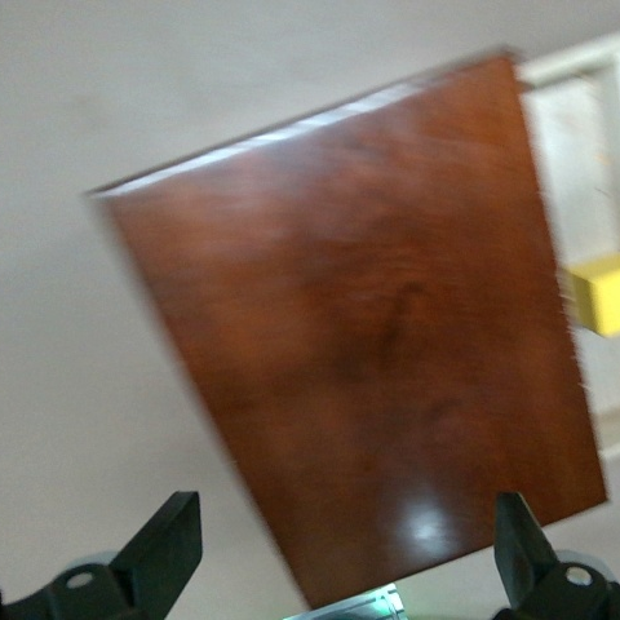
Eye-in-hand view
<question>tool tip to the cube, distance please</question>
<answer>About 0.317 m.</answer>
